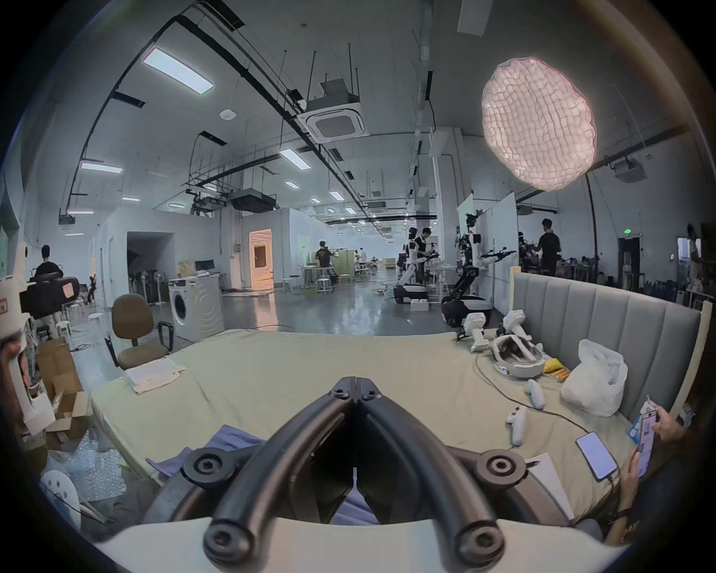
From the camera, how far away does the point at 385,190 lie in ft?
25.41

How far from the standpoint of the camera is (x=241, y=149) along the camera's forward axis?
536.7cm

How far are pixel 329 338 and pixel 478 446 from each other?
985mm

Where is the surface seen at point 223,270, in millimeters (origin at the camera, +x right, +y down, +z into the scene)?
(-4947, -607, 6777)

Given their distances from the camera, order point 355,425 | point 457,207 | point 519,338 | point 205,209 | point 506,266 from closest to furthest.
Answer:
point 355,425
point 519,338
point 506,266
point 457,207
point 205,209

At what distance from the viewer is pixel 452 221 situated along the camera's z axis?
5.49 m

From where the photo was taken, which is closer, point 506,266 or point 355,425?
point 355,425

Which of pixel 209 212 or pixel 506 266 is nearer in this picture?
pixel 506 266

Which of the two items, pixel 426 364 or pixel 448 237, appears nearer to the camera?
pixel 426 364

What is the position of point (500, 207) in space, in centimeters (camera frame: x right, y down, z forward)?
(215.7, -119.8, 261.0)

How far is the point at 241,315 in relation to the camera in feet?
12.40

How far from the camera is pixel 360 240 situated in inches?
297.02

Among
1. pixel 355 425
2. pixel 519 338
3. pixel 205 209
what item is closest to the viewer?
pixel 355 425

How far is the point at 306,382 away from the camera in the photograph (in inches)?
29.07

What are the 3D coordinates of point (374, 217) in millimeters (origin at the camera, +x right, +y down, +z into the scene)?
(607, -2542, 7467)

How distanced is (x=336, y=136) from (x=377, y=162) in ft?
15.64

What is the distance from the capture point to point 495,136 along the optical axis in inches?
39.25

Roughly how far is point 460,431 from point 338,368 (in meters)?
0.55

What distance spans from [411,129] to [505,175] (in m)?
3.73

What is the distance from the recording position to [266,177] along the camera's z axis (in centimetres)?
682.8

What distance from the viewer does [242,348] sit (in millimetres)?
1033

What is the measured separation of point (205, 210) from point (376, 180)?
6.68 metres

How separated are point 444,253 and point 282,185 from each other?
6.43 meters
